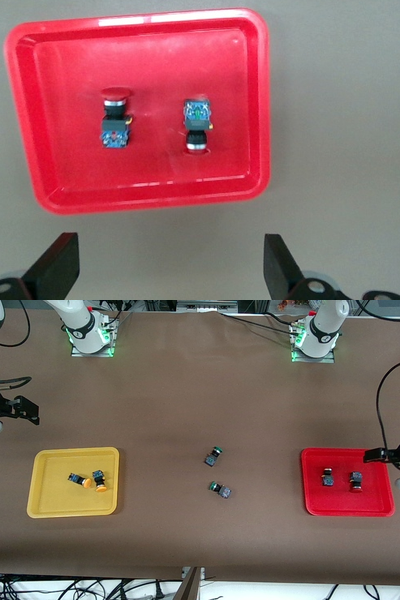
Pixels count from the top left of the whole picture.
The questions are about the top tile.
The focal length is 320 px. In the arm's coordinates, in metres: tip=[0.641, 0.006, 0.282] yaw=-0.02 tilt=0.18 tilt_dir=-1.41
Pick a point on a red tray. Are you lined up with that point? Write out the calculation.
Red tray: at (60, 86)
Where the gripper would land: (177, 111)
Offset right in the image ≈ -0.159 m
Offset up in the image ≈ 0.040 m
Image right, in the arm's axes = (cos(yaw), sin(yaw)) = (cos(-0.02), sin(-0.02)) = (1.000, -0.020)
Image up, in the arm's axes = (-sin(yaw), cos(yaw)) = (0.020, 1.000)
Move = offset right * image right + offset up * image up = -0.159 * (1.000, -0.020) + 0.040 * (0.020, 1.000) = (-0.158, 0.043) m
Goal = tip + move = (0.641, 0.006) + (-0.158, 0.043) = (0.483, 0.049) m
Distance to move = sqrt((-0.158)^2 + 0.043^2) = 0.164 m
Lined up (within 0.02 m)? 0.164 >= 0.02, so no
